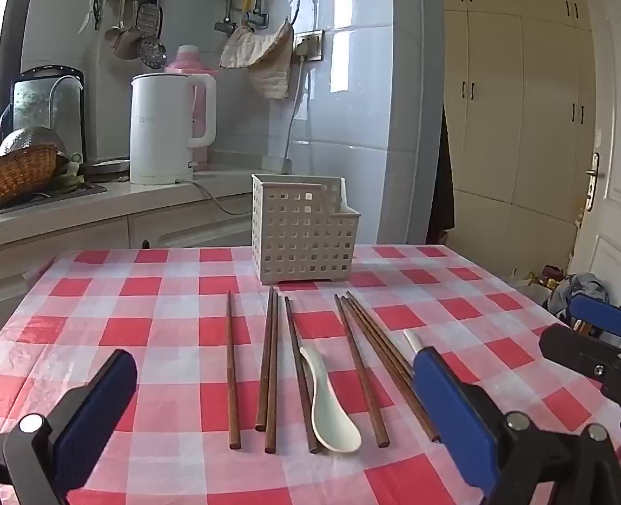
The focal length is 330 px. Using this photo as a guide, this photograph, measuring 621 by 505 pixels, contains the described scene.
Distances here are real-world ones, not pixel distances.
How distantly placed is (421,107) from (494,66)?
5.743 ft

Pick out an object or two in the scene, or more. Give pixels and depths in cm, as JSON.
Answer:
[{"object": "wicker basket", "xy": [14, 174], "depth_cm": 41.0}, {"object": "red-and-white checked tablecloth", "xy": [169, 477], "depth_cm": 17.9}, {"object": "kitchen counter", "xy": [6, 228], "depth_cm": 38.4}, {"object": "white kettle", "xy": [169, 130], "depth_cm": 64.0}, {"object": "white perforated basket", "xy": [304, 228], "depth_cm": 46.7}]

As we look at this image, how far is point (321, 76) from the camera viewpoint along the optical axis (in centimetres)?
78.1

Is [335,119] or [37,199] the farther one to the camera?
[335,119]

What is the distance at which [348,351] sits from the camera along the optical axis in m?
0.351

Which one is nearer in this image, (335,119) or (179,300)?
(179,300)

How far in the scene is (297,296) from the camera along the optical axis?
458 mm

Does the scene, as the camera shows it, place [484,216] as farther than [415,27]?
Yes

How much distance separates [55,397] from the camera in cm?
21.3

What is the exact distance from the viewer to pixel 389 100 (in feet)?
2.278

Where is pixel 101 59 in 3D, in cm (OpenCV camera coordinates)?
(-62.1, -60.5, 74.9)

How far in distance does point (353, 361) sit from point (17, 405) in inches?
13.29

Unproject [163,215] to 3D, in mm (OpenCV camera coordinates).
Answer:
(-316, -81, 671)

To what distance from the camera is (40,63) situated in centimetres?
68.4

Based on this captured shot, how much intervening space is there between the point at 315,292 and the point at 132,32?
902mm

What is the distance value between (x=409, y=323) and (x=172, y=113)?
24.22 inches

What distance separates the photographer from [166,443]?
20.7cm

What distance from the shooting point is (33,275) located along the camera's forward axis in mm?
450
